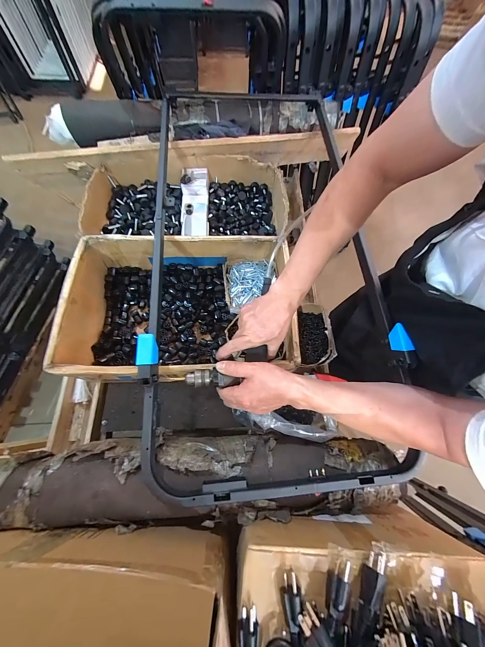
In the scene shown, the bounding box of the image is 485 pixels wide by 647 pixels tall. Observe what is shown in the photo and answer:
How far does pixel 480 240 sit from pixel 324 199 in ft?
0.665

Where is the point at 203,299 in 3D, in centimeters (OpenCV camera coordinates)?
(-11.6, -7.2, 68.8)

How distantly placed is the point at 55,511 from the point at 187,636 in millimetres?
286

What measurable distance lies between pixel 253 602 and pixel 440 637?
21.5 centimetres

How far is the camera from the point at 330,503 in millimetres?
400

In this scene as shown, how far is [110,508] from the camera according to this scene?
38.4 cm

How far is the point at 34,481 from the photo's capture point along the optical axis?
0.393 metres

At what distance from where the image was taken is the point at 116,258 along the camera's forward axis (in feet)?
2.168

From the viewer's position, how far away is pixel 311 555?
313 millimetres

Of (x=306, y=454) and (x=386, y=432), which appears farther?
(x=306, y=454)

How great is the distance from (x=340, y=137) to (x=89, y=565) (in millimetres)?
1178

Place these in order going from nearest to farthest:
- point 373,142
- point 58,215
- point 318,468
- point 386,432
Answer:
1. point 373,142
2. point 386,432
3. point 318,468
4. point 58,215

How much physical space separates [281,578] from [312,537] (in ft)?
0.213

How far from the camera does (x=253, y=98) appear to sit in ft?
2.402

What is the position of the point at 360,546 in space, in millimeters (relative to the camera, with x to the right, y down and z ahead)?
(164, 311, 323)

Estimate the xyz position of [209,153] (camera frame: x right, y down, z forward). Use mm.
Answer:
(-106, -550, 753)

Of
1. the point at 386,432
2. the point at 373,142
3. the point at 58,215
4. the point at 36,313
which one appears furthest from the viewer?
the point at 58,215

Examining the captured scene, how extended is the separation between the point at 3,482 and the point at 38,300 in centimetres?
118.4

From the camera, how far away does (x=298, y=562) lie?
0.312m

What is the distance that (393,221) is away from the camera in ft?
3.974

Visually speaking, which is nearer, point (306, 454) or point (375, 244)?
point (306, 454)

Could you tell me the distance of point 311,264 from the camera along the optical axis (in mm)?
401

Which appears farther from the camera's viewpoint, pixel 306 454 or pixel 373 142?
pixel 306 454
